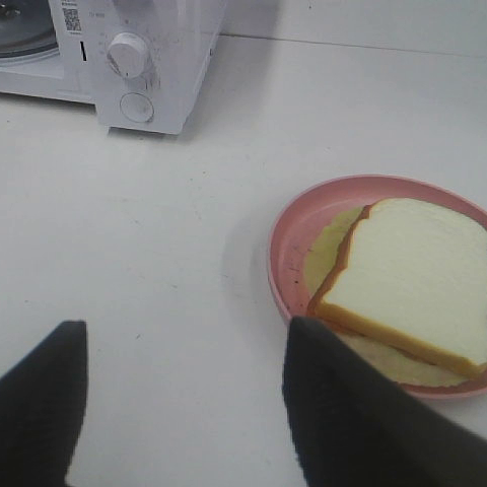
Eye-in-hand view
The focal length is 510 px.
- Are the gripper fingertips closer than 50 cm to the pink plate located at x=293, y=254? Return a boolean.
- True
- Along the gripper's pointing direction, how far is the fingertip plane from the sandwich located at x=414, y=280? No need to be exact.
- 23 cm.
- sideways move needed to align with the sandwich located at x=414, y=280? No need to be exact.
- Right 17 cm.
